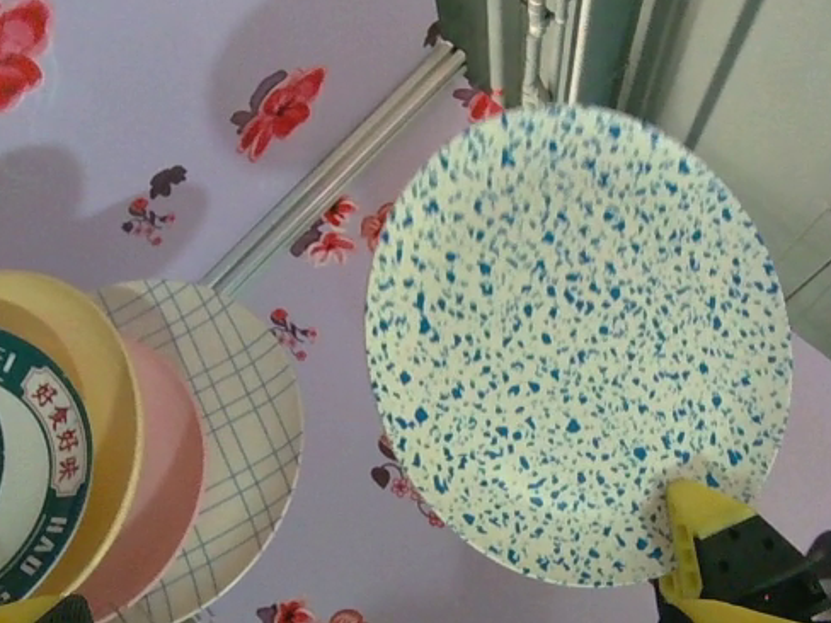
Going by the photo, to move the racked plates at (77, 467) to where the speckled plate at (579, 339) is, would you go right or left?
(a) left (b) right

(b)

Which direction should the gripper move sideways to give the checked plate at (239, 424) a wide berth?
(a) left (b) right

(b)

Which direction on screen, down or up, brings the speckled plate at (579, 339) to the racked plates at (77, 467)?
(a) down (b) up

(a)

